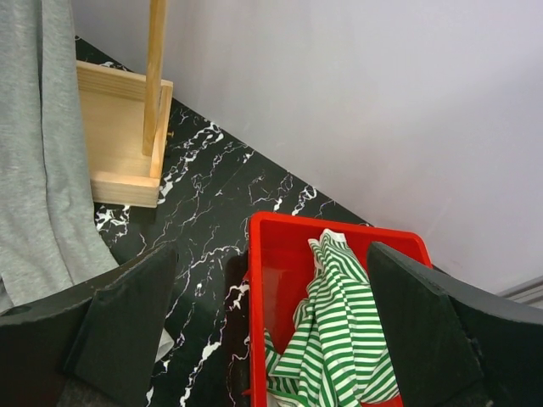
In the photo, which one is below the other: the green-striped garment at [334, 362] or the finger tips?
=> the green-striped garment at [334, 362]
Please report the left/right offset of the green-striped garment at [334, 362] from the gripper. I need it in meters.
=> 0.064 m right
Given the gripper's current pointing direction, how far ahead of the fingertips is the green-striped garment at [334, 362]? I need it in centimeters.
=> 1.7 cm
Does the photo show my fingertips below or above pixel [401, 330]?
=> above
